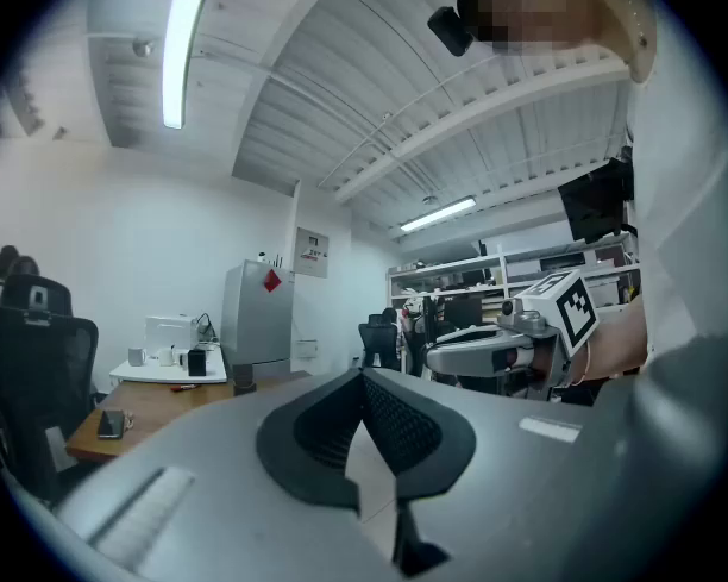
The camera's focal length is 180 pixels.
Question: is the surface at <325, 193> closer than 1 meter to the camera
(A) No (B) Yes
Answer: A

Question: What's the z-distance of the surface at <258, 195> from the camera?
(A) 14.75 meters (B) 3.81 meters (C) 7.49 meters (D) 1.93 meters
Answer: D

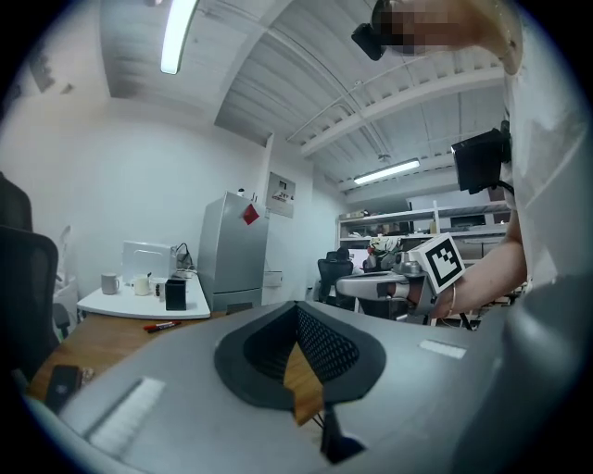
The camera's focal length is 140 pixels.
Question: is the surface at <306, 173> closer than 5 meters to the camera
(A) Yes (B) No
Answer: A

Question: What's the z-distance of the surface at <392, 242> from the camera?
(A) 2.02 meters (B) 1.12 meters
Answer: B

